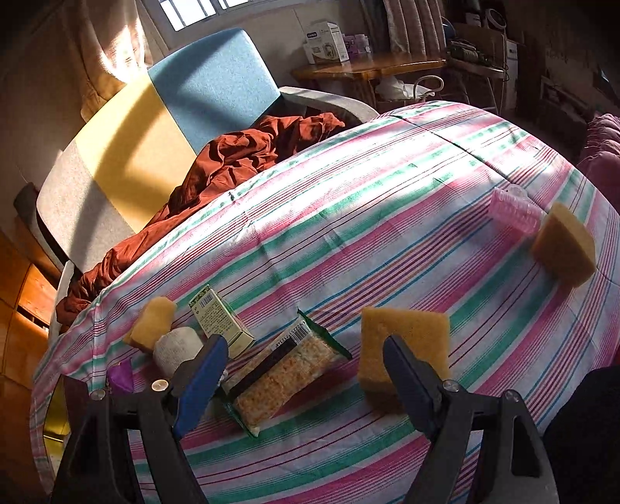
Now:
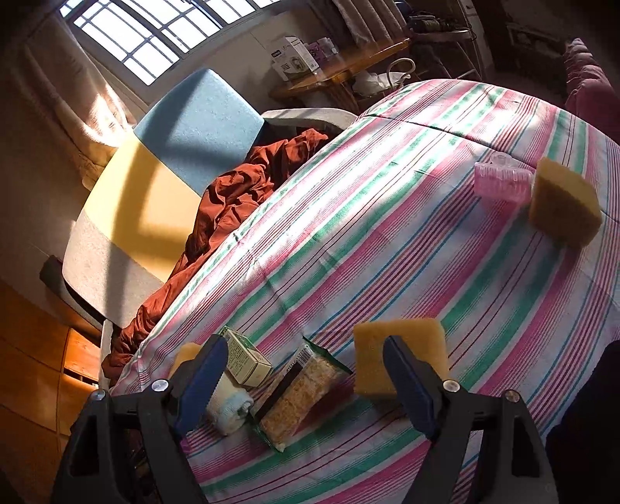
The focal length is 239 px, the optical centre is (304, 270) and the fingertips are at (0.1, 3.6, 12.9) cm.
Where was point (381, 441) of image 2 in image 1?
[370, 435]
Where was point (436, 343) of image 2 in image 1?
[443, 337]
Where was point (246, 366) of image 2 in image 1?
[228, 334]
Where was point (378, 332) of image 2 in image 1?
[388, 318]
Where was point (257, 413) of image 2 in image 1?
[232, 389]
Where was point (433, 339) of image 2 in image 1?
[441, 332]
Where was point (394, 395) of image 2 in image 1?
[393, 390]
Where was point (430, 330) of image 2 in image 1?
[439, 323]
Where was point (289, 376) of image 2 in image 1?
[278, 352]
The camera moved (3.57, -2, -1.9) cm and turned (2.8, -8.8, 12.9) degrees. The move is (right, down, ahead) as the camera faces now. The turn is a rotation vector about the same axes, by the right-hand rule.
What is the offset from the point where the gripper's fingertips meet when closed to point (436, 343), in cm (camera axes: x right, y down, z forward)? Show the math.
In image 1: (443, 337)
Lens distortion: too large to triangulate
Depth ≈ 13.2 cm
Right of the camera ≈ 8.5 cm
Down from the camera ≈ 4.7 cm
From the fingertips = (right, down, depth) - fingertips = (8.5, 4.7, 13.2) - (0.1, 3.6, 12.9) = (8.4, 1.1, 0.3) cm
If I closed now, would that point be between the fingertips? no
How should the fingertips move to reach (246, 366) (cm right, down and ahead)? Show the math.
In image 1: (228, 334)
Lens distortion: small
Without the rotation = (228, 334) rotated by (-2.8, 8.8, -12.9) degrees = (283, 356)
Disparity in x = 283 - 246 = 37 px
Pixels from centre = 283 - 304 = -21 px
Depth = (focal length · move right - pixels from centre · move ahead) / disparity = (239 · 3.57 - (-21) · (-1.9)) / 37 = (853.23 - 39.9) / 37 = 813.33 / 37 = 22.0 cm
Right of the camera ≈ -5.9 cm
Down from the camera ≈ 9.6 cm
From the fingertips = (right, down, depth) - fingertips = (-5.9, 9.6, 22.0) - (0.1, 3.6, 12.9) = (-6.0, 6.0, 9.1) cm
If I closed now, would that point be between the fingertips? no
